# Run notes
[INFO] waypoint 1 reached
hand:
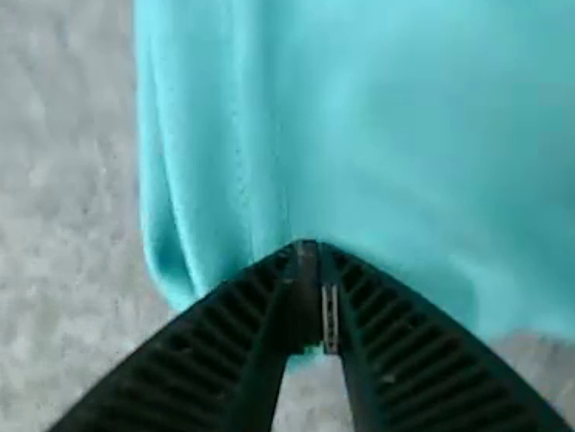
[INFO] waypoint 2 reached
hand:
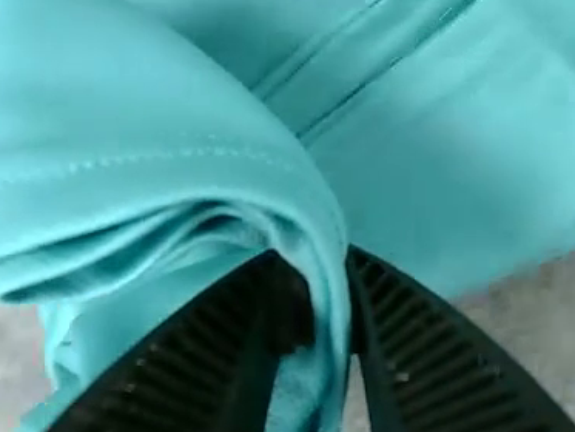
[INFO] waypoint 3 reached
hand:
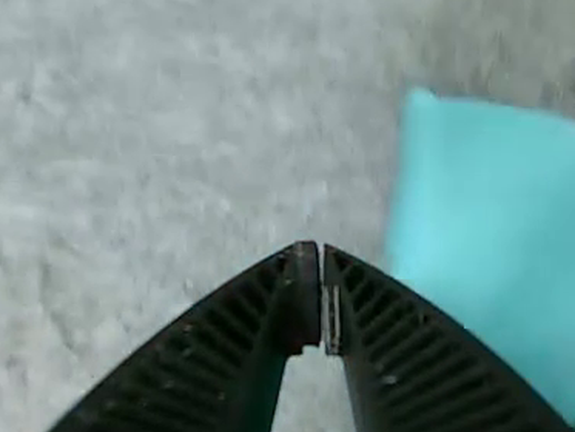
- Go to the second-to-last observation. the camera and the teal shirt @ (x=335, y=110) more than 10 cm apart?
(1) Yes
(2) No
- 1
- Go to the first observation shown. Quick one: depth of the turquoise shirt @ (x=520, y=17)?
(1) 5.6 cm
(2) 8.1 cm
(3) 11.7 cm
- 3
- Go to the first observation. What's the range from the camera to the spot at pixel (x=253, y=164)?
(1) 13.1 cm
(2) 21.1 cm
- 1
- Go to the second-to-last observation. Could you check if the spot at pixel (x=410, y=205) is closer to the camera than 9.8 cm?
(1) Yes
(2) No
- 2
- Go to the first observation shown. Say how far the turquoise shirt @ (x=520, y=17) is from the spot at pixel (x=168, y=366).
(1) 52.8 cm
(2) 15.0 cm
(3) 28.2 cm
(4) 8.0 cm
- 4
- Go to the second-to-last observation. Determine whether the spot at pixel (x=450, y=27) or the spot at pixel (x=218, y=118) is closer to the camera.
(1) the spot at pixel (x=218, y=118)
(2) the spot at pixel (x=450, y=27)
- 1
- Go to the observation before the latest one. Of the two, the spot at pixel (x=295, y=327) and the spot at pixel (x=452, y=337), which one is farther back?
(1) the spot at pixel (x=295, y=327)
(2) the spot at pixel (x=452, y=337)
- 1
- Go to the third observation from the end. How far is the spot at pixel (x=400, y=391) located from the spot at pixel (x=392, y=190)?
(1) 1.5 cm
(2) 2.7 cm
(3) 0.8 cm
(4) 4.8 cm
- 4
